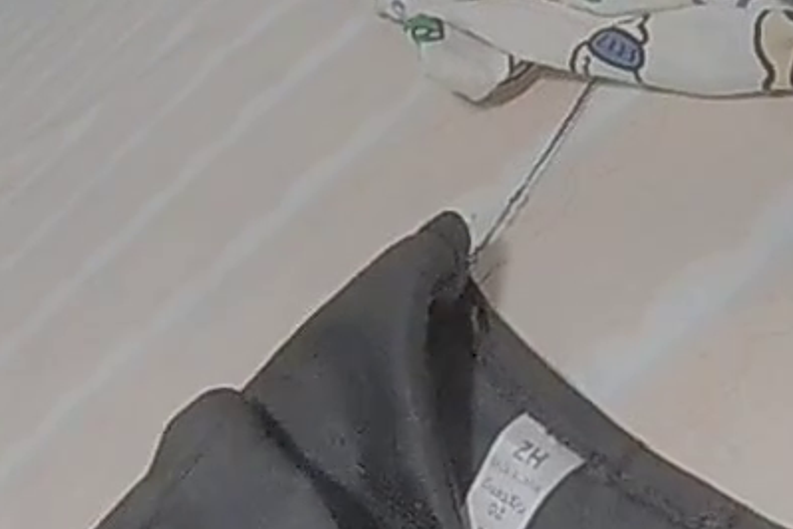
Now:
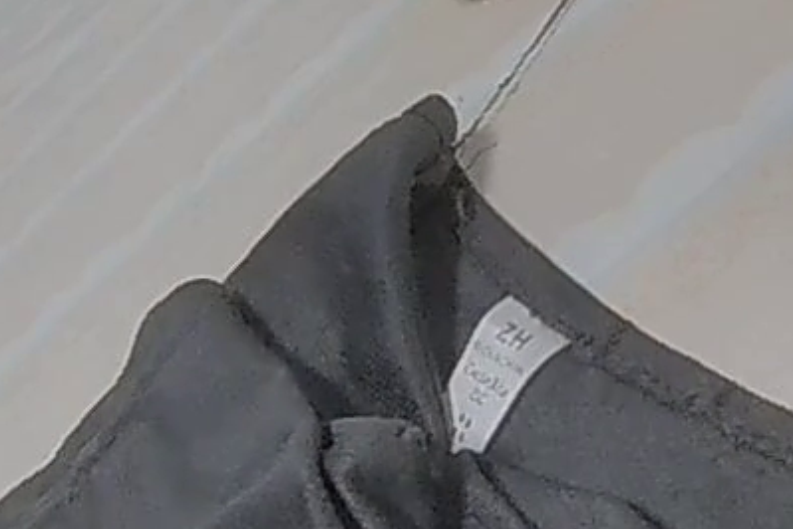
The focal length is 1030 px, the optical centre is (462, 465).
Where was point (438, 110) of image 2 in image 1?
[452, 227]
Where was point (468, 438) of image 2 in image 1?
out of view
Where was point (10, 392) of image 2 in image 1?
[27, 484]
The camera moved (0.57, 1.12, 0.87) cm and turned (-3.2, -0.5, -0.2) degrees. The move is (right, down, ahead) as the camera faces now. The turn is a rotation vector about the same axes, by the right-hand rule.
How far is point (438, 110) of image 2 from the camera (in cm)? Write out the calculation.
Match in image 1: (452, 227)
Lens distortion: too large to triangulate
Estimated depth ≈ 22.9 cm
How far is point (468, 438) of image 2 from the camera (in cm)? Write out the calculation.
Match in image 1: out of view, so can't triangulate
Estimated depth ≈ 19.5 cm
